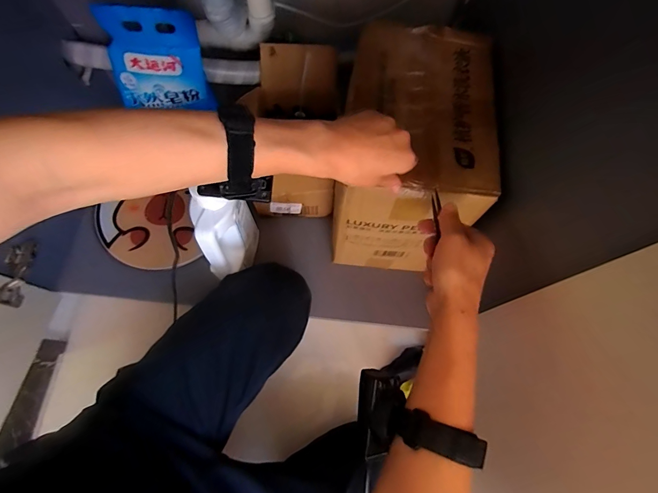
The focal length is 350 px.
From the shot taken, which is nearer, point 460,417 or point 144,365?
point 460,417

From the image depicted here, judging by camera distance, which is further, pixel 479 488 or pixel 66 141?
pixel 479 488

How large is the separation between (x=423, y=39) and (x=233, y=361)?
524mm

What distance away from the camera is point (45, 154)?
21.3 cm

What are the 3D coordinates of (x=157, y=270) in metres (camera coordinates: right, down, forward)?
(-0.324, 0.046, 0.669)

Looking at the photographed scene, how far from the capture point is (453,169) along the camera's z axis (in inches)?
17.08

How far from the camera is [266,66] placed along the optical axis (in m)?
0.69

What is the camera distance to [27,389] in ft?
2.34

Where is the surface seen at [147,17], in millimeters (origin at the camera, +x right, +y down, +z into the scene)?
(-302, -379, 588)

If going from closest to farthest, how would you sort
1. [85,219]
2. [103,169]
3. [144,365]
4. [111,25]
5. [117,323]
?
[103,169]
[144,365]
[111,25]
[85,219]
[117,323]

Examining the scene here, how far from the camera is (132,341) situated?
76.4 centimetres

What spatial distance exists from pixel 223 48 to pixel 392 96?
1.511 ft

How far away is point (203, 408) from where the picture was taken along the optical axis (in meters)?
0.46

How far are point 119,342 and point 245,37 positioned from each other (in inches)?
27.48

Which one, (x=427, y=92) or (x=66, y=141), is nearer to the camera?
(x=66, y=141)

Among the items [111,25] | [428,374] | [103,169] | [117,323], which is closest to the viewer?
[103,169]

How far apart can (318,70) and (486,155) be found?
41.2 centimetres

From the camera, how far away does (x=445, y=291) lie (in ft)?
1.03

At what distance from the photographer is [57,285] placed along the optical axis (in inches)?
25.73

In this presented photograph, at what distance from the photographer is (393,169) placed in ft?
1.14

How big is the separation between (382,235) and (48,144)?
410mm

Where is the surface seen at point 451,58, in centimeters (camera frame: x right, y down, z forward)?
(17.2, -26.4, 49.7)

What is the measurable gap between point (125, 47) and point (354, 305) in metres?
0.61
